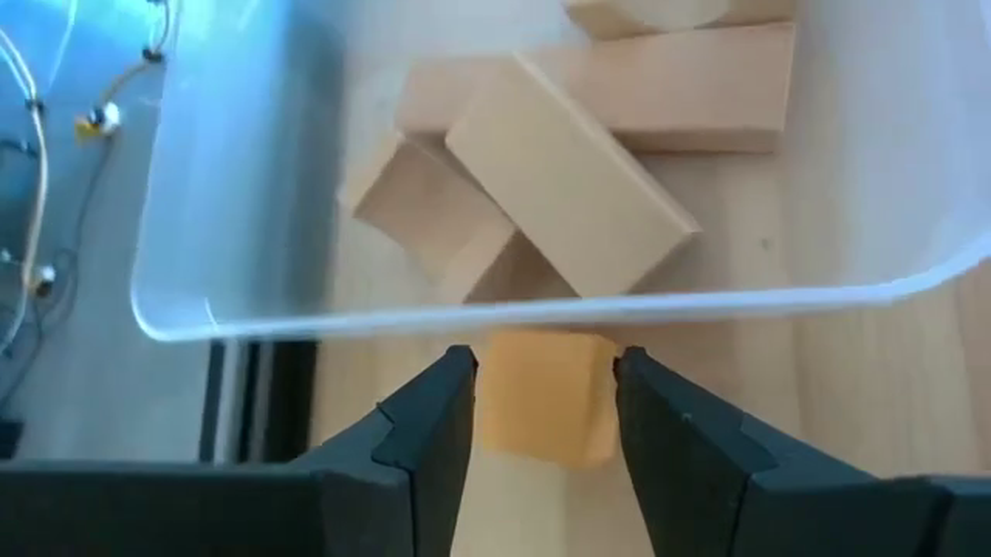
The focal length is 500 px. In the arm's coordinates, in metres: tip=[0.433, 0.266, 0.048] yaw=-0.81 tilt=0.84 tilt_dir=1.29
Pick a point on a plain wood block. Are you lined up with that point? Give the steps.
Plain wood block: at (538, 396)
Going straight down, the gripper lands at: (568, 379)
Gap right in the picture ≈ -0.008 m
Gap up in the picture ≈ -0.004 m
Picture right, in the arm's axes = (cos(yaw), sin(yaw)) = (cos(-0.81), sin(-0.81)) = (0.689, -0.724)
Picture up, in the arm's axes = (-sin(yaw), cos(yaw)) = (0.724, 0.689)
Move = gap right × picture right + gap up × picture up = -0.008 × (0.689, -0.724) + (-0.004) × (0.724, 0.689) = (-0.008, 0.003) m
Target = tip + move = (0.433, 0.266) + (-0.008, 0.003) = (0.425, 0.269) m
Length of the move = √((-0.008)² + 0.003²) = 0.009 m
Lined up (within 0.02 m)? 0.009 < 0.02, so yes
